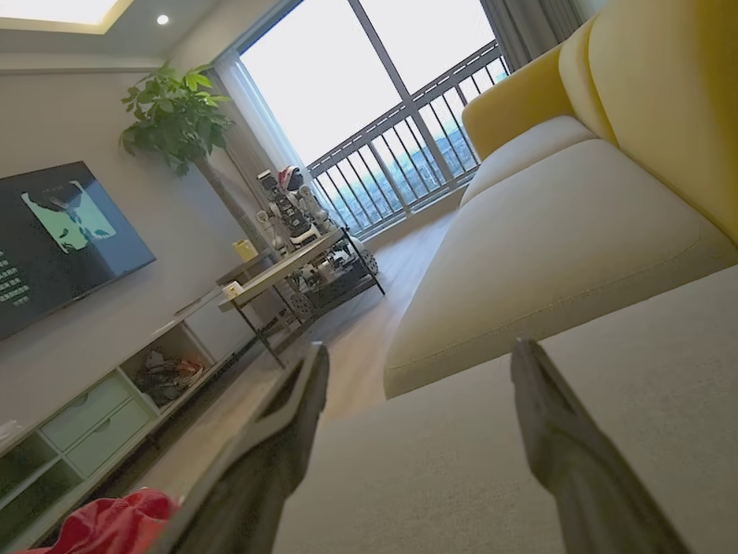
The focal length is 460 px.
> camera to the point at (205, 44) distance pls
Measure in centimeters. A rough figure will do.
Maybe 409 cm.
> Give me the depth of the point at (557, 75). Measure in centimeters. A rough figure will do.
Approximately 251 cm.
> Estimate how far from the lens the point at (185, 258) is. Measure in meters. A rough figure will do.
Its depth is about 3.42 m.
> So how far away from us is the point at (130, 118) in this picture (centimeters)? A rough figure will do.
That's 360 cm.
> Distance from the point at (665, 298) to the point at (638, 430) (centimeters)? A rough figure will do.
approx 19 cm
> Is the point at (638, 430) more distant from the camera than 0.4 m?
no
